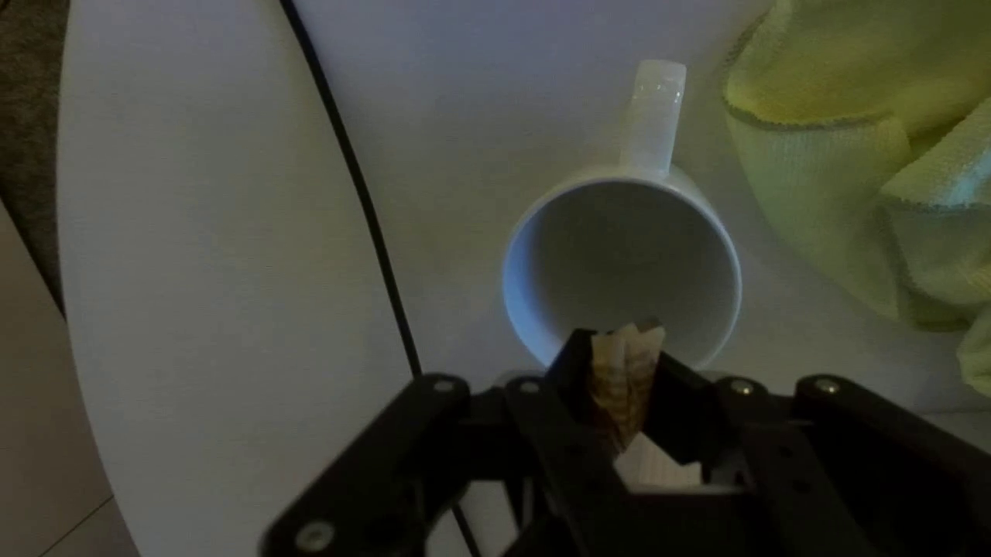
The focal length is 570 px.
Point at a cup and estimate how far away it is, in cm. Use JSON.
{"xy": [597, 252], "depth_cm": 27.2}
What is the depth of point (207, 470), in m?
0.480
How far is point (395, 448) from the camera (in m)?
0.104
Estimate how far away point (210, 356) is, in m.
0.425
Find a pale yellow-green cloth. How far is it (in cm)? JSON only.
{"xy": [858, 91], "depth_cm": 24.1}
